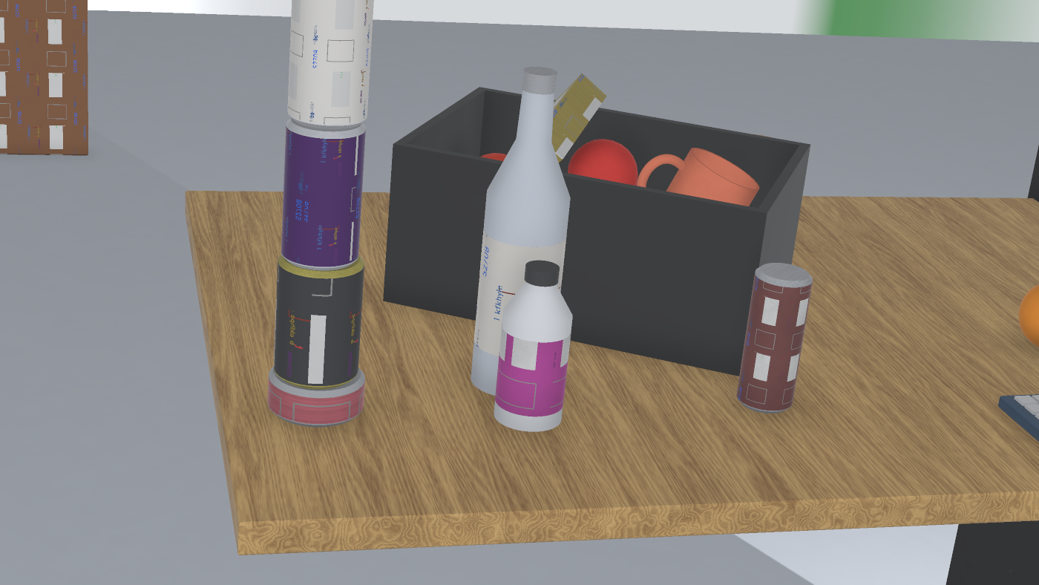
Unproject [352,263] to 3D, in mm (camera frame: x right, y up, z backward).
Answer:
(-142, 24, -1446)

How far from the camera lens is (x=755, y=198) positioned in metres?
1.854

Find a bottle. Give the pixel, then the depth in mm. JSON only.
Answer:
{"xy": [519, 220], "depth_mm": 1500}

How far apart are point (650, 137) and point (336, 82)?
580mm

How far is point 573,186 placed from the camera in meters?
1.646

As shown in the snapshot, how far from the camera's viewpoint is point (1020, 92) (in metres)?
6.081

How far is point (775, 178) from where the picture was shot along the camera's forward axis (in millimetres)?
1839

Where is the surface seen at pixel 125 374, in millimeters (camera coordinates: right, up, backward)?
(-763, -159, -3281)

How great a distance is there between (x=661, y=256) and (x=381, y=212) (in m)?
0.478

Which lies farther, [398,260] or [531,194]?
[398,260]

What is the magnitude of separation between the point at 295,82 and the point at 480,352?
327 mm

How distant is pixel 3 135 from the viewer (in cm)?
441.7

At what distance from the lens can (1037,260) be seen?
2058mm

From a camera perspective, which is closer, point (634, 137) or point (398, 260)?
point (398, 260)

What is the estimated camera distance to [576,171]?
1.813m

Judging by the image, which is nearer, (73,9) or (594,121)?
(594,121)

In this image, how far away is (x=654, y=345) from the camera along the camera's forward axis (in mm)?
1674

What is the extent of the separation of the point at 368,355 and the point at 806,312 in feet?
1.366
